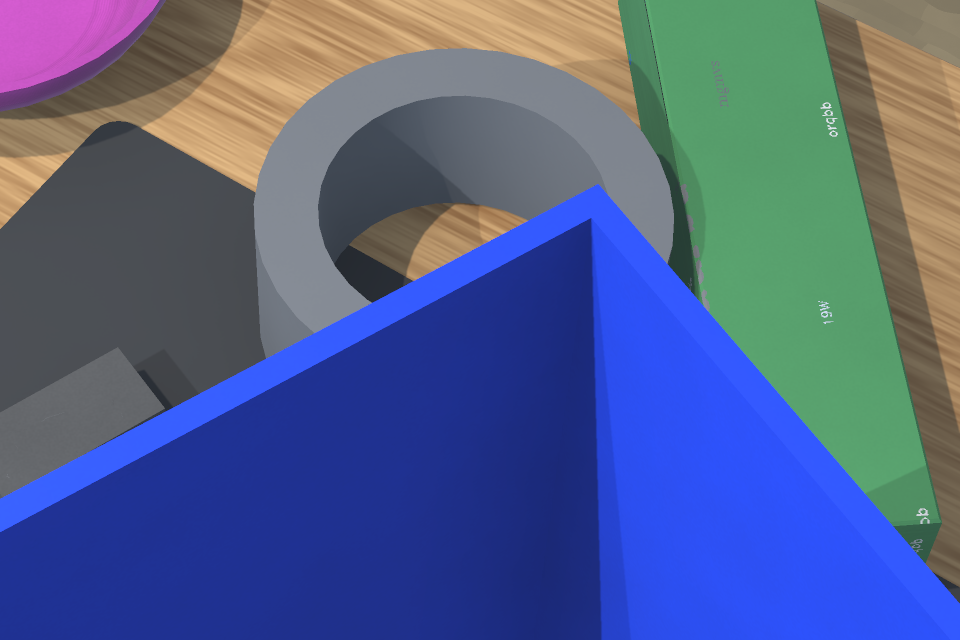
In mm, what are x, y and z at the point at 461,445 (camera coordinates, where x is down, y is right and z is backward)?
(24, -3, -465)

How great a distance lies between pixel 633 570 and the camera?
1.605 ft

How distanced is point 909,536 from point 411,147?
0.173 meters

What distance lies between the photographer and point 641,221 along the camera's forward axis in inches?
25.30

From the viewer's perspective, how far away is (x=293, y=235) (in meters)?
0.635

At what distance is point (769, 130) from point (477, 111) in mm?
80

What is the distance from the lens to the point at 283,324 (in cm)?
63.4

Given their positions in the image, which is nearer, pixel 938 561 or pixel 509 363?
pixel 509 363

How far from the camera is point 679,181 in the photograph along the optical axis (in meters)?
0.664

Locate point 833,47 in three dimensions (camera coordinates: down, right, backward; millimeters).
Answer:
(-82, 106, -743)

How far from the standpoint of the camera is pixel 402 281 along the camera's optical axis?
0.687 meters

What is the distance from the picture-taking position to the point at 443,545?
1.622ft

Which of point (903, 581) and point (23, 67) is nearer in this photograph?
point (903, 581)

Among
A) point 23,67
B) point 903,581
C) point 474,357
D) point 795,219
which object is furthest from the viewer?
point 23,67

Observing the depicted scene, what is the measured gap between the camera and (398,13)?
743mm

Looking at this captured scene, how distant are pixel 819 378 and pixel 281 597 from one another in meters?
0.207

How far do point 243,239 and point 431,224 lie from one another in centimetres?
5.3
